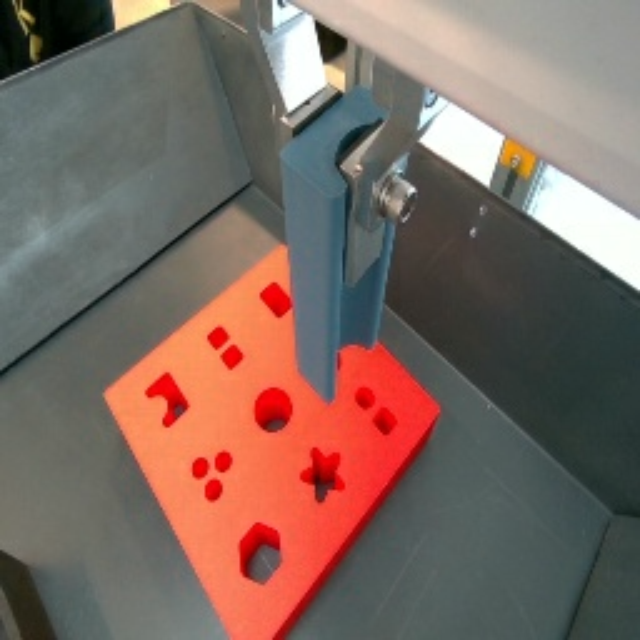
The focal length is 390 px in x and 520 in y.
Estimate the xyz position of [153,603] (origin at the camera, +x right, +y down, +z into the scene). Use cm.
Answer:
(-13.6, 18.3, 33.2)

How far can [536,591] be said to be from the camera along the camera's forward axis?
13.37 inches

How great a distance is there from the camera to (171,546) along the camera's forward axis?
0.353 meters

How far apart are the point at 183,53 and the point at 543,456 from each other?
0.589 m

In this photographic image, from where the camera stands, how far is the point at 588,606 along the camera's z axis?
0.323 meters

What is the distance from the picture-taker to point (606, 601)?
316 millimetres

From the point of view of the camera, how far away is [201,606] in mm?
331

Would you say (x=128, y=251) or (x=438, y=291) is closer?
(x=438, y=291)

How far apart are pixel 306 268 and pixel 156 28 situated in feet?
1.717

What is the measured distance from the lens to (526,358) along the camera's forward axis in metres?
0.380

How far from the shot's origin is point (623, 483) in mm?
354

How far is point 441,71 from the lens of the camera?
72 mm

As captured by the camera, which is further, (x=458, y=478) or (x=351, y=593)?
(x=458, y=478)

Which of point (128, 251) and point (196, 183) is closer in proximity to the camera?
point (128, 251)

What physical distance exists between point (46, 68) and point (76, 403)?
12.03 inches

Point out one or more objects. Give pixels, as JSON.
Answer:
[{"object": "red block", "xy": [261, 426]}]

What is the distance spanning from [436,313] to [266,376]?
199 mm

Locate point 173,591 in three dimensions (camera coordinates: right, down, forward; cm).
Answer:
(-12.1, 17.7, 33.7)
